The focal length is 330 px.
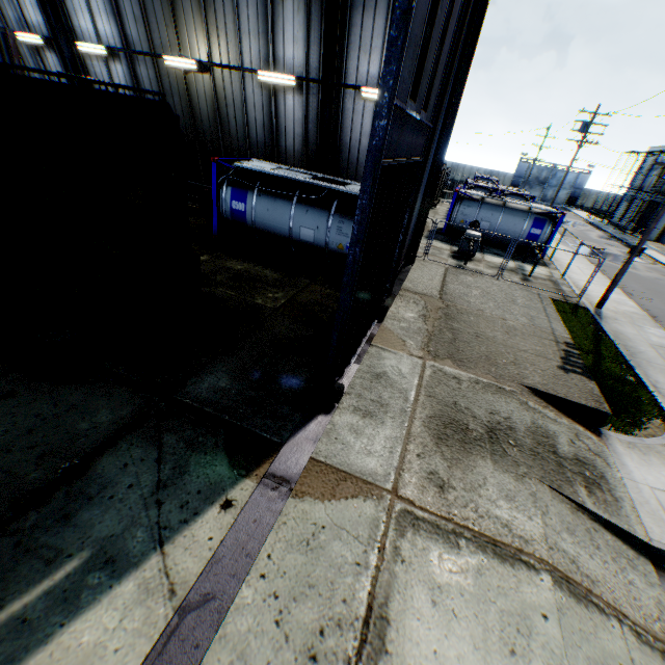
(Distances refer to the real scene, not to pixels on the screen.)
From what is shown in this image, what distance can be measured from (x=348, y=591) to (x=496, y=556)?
7.19ft

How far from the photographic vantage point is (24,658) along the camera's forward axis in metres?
3.14

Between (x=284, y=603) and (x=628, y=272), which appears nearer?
(x=284, y=603)

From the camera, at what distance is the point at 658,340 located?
44.6ft

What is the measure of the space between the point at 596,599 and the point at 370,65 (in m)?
15.0

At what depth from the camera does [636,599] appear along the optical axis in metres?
4.94

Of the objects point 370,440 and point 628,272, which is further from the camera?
point 628,272

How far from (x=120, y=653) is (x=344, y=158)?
15155 millimetres

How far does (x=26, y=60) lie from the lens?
55.1 feet

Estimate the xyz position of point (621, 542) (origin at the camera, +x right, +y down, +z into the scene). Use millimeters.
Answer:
(4980, 3621, 5723)

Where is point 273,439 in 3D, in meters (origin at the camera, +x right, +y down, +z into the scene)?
(-1.01, 1.84, 5.74)

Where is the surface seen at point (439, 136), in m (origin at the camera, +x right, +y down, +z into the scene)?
(3.74, -6.88, 11.69)

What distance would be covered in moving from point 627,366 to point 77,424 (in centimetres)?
1555

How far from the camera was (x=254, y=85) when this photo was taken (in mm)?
13492

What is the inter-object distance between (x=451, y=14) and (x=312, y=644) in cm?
964

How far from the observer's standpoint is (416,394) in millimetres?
7383

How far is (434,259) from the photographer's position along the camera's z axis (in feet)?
60.0

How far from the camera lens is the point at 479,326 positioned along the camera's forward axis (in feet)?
35.5

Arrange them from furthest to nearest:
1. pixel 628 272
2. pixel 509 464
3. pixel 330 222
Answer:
1. pixel 628 272
2. pixel 330 222
3. pixel 509 464

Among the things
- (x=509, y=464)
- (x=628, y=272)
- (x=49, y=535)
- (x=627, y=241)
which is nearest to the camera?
(x=49, y=535)

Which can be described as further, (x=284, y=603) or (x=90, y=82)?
(x=90, y=82)

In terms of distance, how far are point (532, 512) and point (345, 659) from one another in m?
3.62

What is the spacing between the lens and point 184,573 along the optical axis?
3.91 meters
